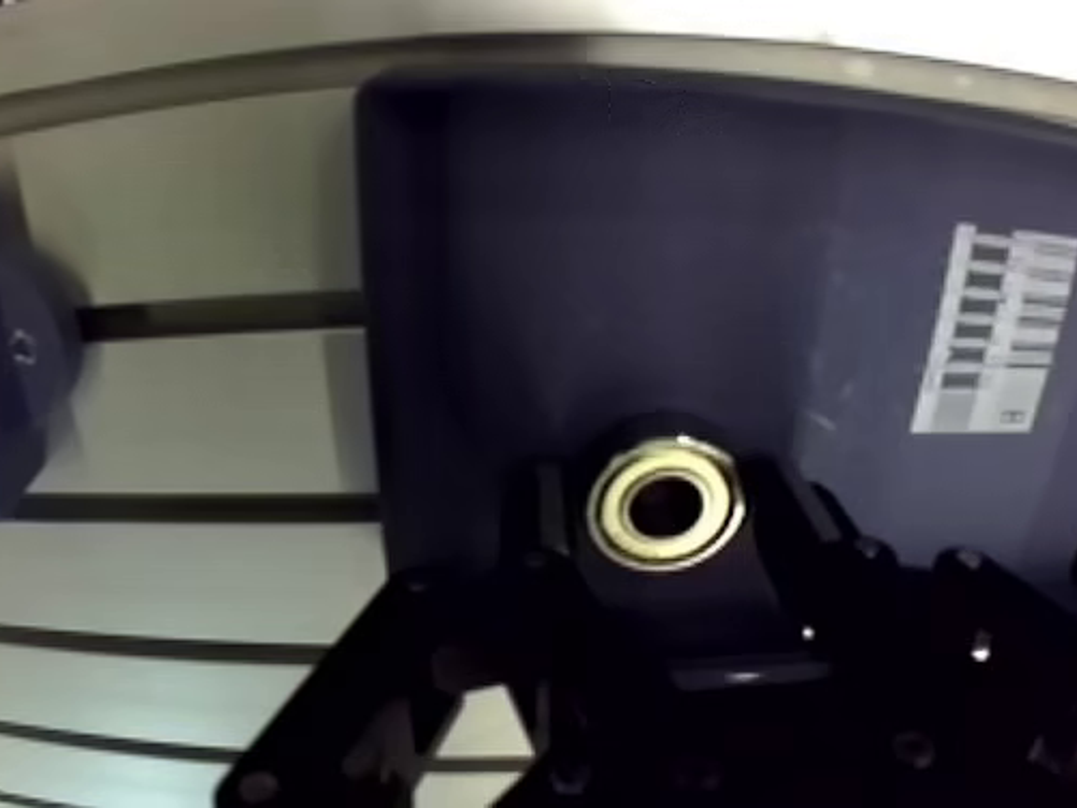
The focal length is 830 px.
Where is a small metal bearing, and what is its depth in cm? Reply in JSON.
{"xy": [665, 501], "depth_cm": 17.7}
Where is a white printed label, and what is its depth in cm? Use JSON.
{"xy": [1011, 269], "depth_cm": 15.6}
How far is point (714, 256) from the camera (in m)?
0.156
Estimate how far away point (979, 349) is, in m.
0.165
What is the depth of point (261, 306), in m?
0.171
